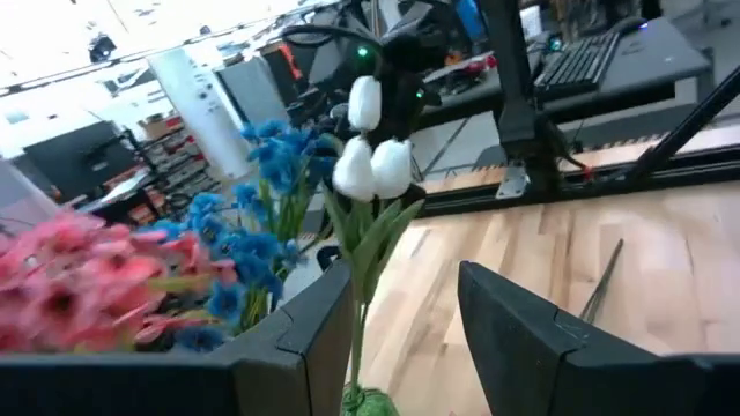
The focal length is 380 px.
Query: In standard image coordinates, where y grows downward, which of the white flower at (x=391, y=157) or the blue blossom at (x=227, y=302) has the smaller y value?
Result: the white flower
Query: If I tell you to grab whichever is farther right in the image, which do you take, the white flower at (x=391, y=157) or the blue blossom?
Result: the white flower
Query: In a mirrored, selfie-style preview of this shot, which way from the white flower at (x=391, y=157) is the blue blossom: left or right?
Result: right
